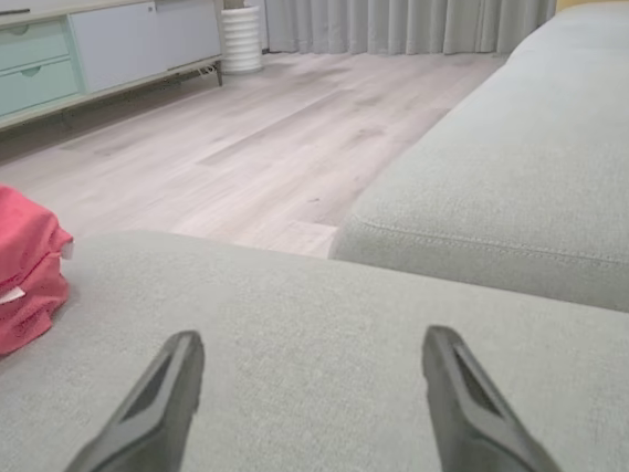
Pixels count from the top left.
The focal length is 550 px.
Tell me: the point at (x=71, y=42) or the point at (x=517, y=146), which is nearer the camera?

The point at (x=517, y=146)

Tell me: the point at (x=82, y=214) or the point at (x=528, y=326), which is nearer the camera?

The point at (x=528, y=326)

Tell me: the point at (x=329, y=145) or the point at (x=565, y=263), which is nearer the camera?

The point at (x=565, y=263)

please estimate depth for the point at (x=375, y=14)

390 centimeters

How long would a straight line from the point at (x=329, y=145) to the point at (x=82, y=214) be?

93 centimeters

What distance separates the point at (x=528, y=326) from the point at (x=565, y=263)?

20 centimeters

distance from the point at (x=517, y=146) to the point at (x=71, y=42)?

221 centimeters

